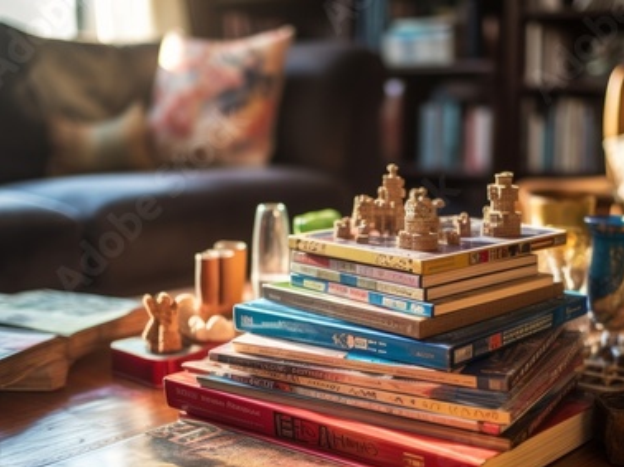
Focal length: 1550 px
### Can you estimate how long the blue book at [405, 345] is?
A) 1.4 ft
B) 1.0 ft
B

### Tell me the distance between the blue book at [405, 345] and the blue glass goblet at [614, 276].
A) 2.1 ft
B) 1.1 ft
B

